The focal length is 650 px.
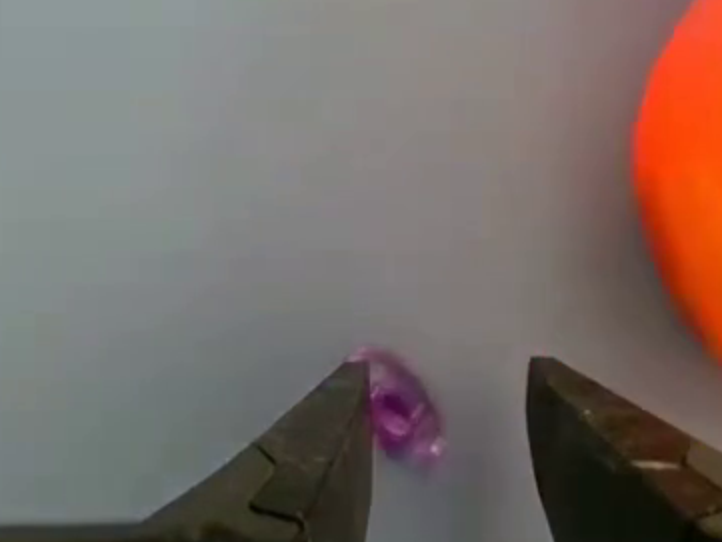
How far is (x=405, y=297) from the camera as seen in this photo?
0.403 ft

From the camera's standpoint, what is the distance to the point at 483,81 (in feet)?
0.44

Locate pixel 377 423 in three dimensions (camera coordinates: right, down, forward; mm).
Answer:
(3, 27, 117)

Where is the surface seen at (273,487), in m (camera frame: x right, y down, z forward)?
(-0.009, 0.022, 0.065)

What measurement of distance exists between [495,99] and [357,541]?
9.0cm

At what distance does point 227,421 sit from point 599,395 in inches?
2.47

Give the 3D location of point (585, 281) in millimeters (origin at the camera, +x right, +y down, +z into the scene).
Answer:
(45, 2, 129)

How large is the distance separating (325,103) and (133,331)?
56mm

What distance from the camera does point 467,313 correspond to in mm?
124

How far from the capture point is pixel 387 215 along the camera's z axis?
0.12 meters

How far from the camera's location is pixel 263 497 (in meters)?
0.06

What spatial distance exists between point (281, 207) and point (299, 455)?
6.0 cm

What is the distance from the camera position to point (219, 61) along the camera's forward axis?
12.6 centimetres

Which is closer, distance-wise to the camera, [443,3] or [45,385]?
[45,385]

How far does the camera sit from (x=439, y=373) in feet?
0.40

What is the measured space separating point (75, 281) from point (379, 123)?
0.207 feet

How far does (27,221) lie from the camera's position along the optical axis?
0.379 feet

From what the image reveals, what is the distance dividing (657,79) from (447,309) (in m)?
0.06

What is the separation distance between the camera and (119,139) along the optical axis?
0.12m

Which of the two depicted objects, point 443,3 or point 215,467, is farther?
point 443,3
